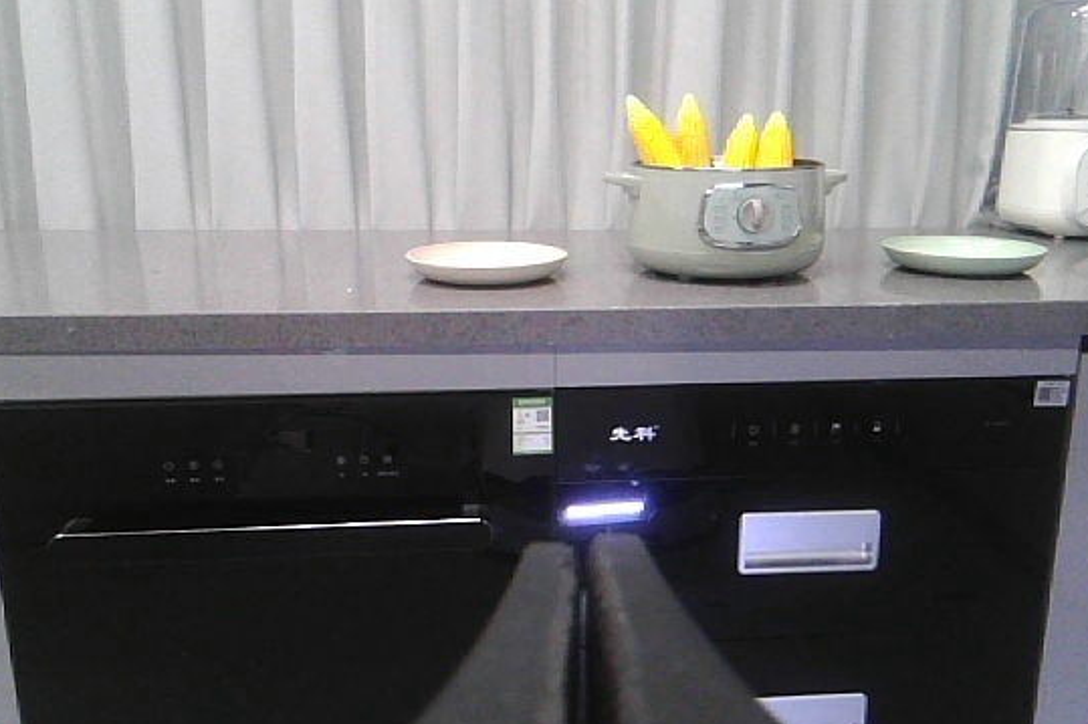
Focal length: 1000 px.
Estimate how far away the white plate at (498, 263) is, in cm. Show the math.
Physical span ≈ 18.9 cm
Edge pixels: (408, 263), (564, 263)
Span in the image = 564 − 408 = 156 px
Distance = focal length × physical span / span in the image = 1000 × 18.9 / 156 = 121.2 cm
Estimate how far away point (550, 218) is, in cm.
167.0
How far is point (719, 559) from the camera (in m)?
1.109
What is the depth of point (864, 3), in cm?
158.3
